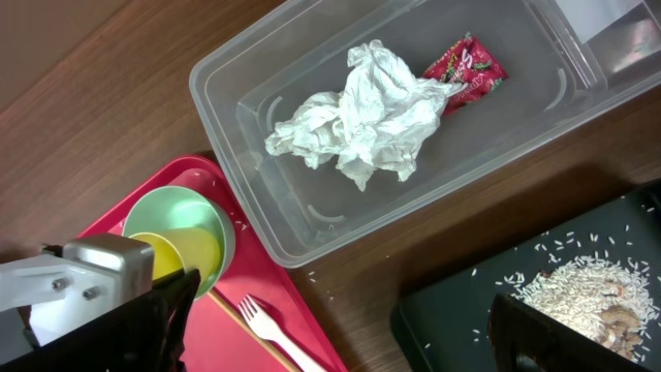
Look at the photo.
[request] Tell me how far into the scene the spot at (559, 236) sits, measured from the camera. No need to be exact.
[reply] Looks like 0.30 meters.
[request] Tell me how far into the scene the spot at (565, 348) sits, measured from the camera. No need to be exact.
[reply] Looks like 0.07 meters.
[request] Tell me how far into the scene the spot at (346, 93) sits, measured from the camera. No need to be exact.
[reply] Looks like 0.31 meters.
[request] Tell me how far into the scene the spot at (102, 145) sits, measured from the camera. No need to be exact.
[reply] Looks like 0.41 meters.
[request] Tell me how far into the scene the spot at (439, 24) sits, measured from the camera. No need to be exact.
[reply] Looks like 0.33 meters.
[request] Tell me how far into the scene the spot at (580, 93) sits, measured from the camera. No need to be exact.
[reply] Looks like 0.30 meters.
